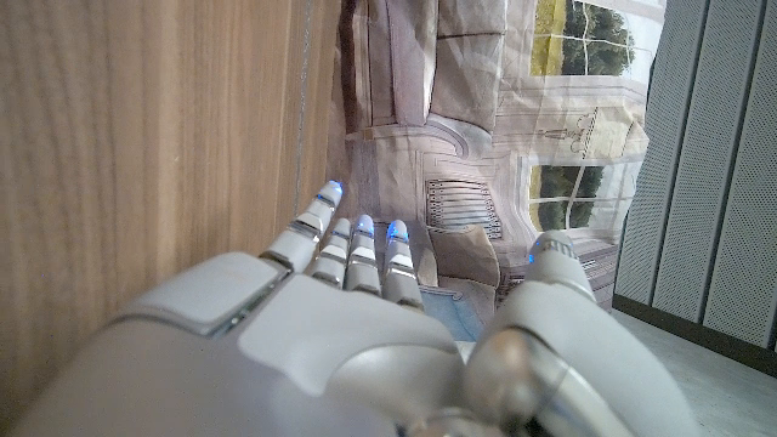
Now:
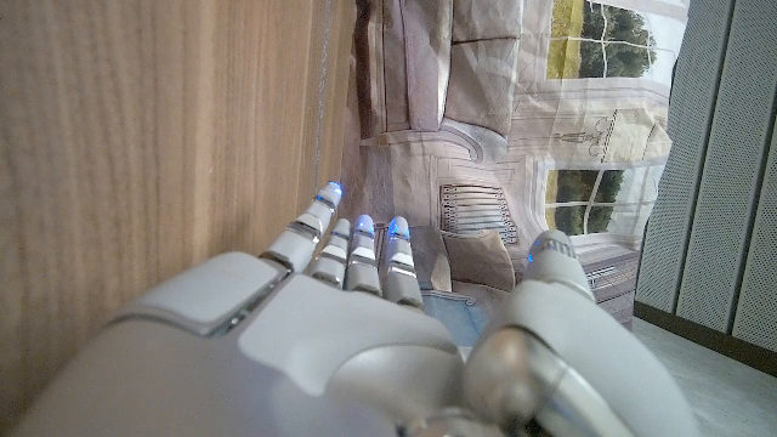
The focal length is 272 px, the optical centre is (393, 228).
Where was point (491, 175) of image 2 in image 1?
[475, 170]
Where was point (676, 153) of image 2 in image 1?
[654, 149]
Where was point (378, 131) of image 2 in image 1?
[363, 125]
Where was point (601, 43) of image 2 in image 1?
[583, 41]
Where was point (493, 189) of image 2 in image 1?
[478, 185]
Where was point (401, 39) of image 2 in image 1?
[386, 32]
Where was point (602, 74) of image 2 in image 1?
[584, 72]
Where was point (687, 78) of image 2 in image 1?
[663, 75]
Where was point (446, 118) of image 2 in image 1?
[431, 113]
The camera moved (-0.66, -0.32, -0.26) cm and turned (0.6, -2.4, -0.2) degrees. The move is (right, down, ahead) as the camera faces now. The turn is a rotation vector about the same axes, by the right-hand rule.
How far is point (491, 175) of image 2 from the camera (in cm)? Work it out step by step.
Match in image 1: (475, 170)
Lens distortion: small
With the camera's turn undone = (475, 170) rotated by (-0.6, 2.4, 0.2) degrees = (488, 173)
Shift in x = 488 - 491 = -3 px, too small to triangulate
Depth by eye ≈ 66.7 cm
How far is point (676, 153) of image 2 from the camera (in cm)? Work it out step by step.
Match in image 1: (654, 149)
Lens distortion: small
With the camera's turn undone = (654, 149) rotated by (-0.6, 2.4, 0.2) degrees = (676, 150)
Shift in y = 150 - 153 = -3 px, too small to triangulate
Depth by eye ≈ 126.4 cm
